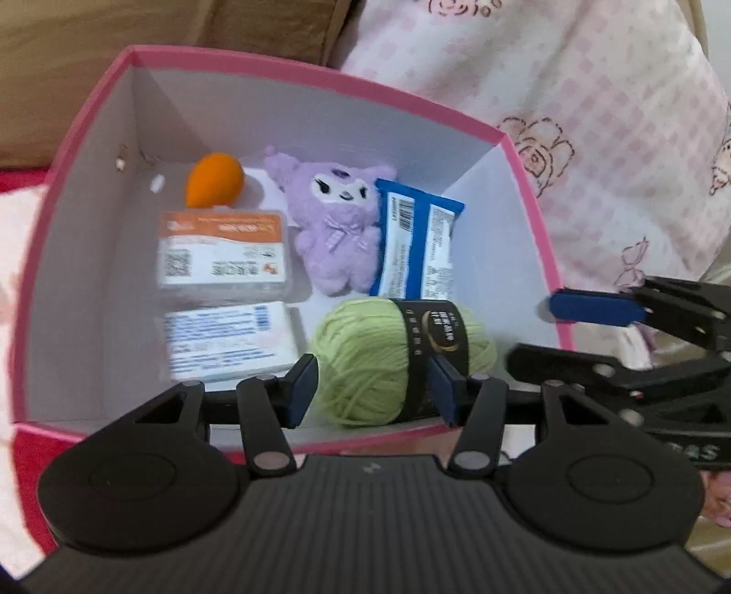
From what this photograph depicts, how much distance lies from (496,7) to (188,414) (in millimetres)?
289

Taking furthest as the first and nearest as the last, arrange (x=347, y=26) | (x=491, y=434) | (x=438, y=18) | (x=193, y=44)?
(x=347, y=26)
(x=438, y=18)
(x=193, y=44)
(x=491, y=434)

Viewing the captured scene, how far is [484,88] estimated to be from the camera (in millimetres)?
225

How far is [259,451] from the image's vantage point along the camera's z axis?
6.2cm

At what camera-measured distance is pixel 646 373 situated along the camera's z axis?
0.326ft

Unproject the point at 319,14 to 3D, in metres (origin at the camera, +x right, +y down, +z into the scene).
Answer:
(-0.039, -0.201, 0.190)

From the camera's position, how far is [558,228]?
1.067 ft

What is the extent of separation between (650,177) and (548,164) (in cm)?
14.4

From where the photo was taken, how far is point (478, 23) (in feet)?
0.596

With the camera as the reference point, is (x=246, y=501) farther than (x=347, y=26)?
No

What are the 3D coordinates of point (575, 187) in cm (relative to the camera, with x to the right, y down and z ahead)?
(21.2, -10.1, 29.3)

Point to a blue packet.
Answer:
(416, 242)

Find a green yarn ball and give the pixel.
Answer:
[366,357]

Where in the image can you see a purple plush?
[336, 229]

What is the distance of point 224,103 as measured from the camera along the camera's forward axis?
0.176 m

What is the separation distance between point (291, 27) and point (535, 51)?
0.619 ft

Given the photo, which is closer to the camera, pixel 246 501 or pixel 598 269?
pixel 246 501

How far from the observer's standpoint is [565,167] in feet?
0.917

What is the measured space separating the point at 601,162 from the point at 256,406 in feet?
1.180

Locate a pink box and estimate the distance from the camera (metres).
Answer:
(274, 114), 0.194 metres

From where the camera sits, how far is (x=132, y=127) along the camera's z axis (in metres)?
0.162
